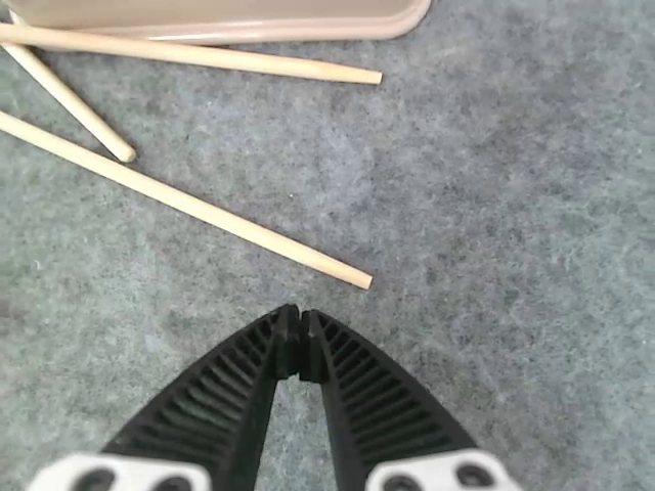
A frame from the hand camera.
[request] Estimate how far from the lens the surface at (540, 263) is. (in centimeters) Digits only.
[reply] 14.4
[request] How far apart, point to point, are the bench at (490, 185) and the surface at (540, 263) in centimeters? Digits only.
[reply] 2.9
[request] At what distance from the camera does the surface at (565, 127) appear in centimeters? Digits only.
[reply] 15.1
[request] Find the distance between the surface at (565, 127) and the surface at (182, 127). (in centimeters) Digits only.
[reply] 12.6
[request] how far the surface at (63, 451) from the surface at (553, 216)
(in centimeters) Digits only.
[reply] 16.5
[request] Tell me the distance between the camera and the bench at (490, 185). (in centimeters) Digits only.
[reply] 14.8
